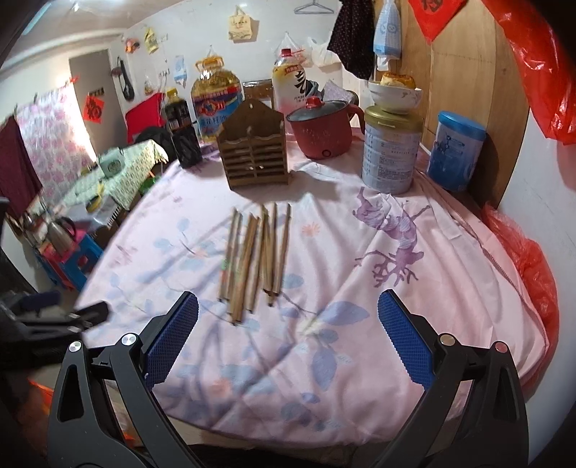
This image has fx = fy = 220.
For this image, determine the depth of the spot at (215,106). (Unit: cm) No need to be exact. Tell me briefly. Roughly 58 cm from the viewpoint.
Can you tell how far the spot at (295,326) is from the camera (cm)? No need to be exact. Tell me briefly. The spot at (295,326) sits about 26 cm away.
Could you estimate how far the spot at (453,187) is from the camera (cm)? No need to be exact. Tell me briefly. The depth is 42 cm.
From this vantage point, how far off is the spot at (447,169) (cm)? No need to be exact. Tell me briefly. It's 41 cm away.
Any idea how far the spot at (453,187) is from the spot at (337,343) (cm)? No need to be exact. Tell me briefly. That's roughly 45 cm.
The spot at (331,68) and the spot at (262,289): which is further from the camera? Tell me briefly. The spot at (331,68) is deeper.
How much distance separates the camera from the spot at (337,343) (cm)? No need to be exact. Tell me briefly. I'd estimate 24 cm.
